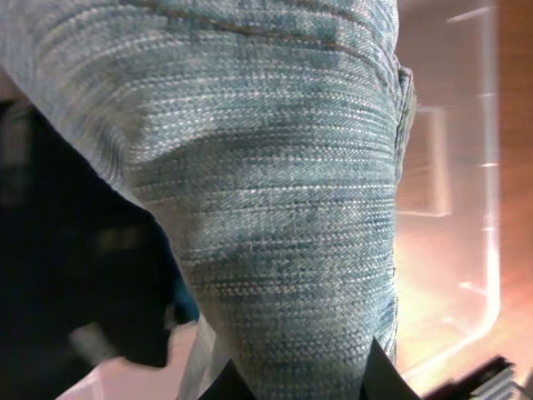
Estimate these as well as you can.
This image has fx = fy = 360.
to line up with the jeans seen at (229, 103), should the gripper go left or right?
Left.
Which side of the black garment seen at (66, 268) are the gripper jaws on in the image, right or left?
Right.
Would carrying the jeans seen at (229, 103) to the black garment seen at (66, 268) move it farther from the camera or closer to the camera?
Farther.
